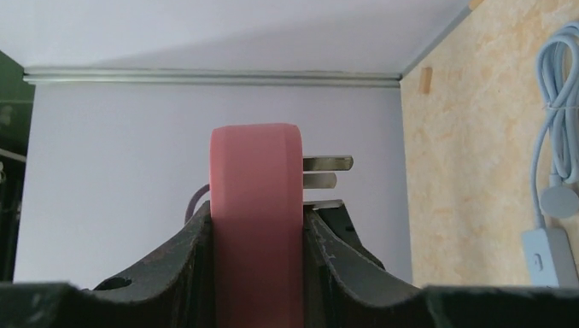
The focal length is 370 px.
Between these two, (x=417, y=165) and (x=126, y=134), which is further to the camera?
(x=126, y=134)

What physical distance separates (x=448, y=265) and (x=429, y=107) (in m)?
0.315

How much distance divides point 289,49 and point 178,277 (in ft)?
2.643

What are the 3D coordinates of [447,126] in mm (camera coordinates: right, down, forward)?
(298, -70, 708)

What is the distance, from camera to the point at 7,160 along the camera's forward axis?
84.86 inches

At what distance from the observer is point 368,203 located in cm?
93.2

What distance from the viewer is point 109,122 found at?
0.908 meters

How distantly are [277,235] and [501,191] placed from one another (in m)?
0.539

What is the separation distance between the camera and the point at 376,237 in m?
0.919

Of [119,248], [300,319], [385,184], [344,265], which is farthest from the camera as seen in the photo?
[385,184]

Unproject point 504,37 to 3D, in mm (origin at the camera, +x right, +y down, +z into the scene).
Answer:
(314, -186, 547)

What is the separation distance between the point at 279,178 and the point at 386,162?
87.0cm

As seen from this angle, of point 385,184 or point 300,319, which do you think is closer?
point 300,319

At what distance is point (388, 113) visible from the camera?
97.6 centimetres

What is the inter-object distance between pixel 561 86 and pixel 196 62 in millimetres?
723

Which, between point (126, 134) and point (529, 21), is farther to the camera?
point (126, 134)

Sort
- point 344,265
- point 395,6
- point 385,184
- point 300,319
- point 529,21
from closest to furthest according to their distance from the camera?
point 344,265 → point 300,319 → point 529,21 → point 395,6 → point 385,184

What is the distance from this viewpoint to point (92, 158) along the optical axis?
891mm

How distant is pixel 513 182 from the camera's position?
0.528 m

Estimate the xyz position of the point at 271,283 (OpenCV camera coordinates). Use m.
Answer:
(-0.006, 0.038, 0.118)

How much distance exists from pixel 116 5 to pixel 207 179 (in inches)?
16.95

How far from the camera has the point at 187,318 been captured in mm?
80

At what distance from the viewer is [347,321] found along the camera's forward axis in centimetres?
6.7
